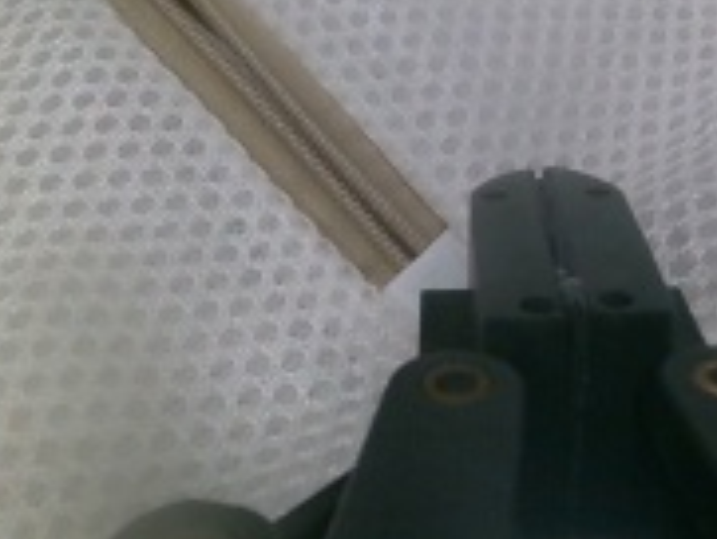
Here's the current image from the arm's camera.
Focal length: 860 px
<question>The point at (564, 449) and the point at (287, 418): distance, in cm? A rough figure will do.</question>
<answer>3cm.</answer>
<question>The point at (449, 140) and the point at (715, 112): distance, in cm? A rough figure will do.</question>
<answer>3cm.</answer>
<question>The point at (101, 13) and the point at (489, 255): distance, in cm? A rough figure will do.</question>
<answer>7cm.</answer>
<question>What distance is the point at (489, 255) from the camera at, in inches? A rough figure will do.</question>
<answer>3in.</answer>
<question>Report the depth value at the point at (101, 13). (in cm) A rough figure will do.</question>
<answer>12cm.</answer>
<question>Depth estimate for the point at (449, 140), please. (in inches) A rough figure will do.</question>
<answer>4in.</answer>
